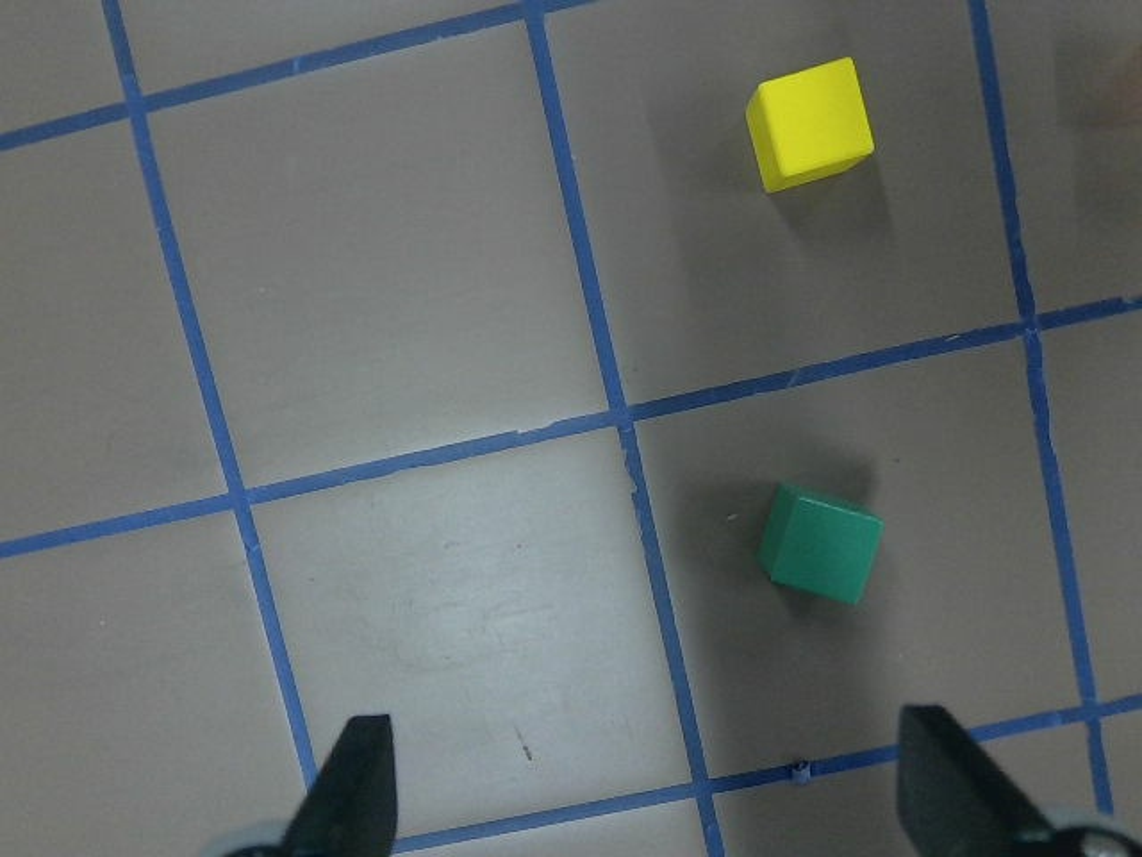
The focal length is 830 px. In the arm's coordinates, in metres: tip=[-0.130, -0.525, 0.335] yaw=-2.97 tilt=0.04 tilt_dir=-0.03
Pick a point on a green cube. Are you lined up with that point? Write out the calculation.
Green cube: at (818, 543)
Spot straight below the gripper: (621, 472)
Gap right in the picture ≈ 0.107 m
Gap up in the picture ≈ -0.034 m
Picture right, in the arm's axes = (cos(yaw), sin(yaw)) = (cos(-2.97), sin(-2.97)) = (-0.985, -0.171)
Picture up, in the arm's axes = (-sin(yaw), cos(yaw)) = (0.171, -0.985)
Move = gap right · picture right + gap up · picture up = 0.107 · (-0.985, -0.171) + (-0.034) · (0.171, -0.985) = (-0.111, 0.015) m
Target = tip + move = (-0.130, -0.525) + (-0.111, 0.015) = (-0.241, -0.510) m
Distance to move = √((-0.111)² + 0.015²) = 0.112 m
Lined up (within 0.02 m)? 0.112 ≥ 0.02, so no
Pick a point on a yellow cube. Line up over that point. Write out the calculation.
Yellow cube: at (807, 116)
Spot straight below the gripper: (621, 472)
Gap right in the picture ≈ 0.095 m
Gap up in the picture ≈ 0.192 m
Picture right, in the arm's axes = (cos(yaw), sin(yaw)) = (cos(-2.97), sin(-2.97)) = (-0.985, -0.171)
Picture up, in the arm's axes = (-sin(yaw), cos(yaw)) = (0.171, -0.985)
Move = gap right · picture right + gap up · picture up = 0.095 · (-0.985, -0.171) + 0.192 · (0.171, -0.985) = (-0.061, -0.205) m
Target = tip + move = (-0.130, -0.525) + (-0.061, -0.205) = (-0.191, -0.730) m
Distance to move = √((-0.061)² + (-0.205)²) = 0.214 m
Lined up before the move (within 0.02 m)? 0.214 ≥ 0.02, so no
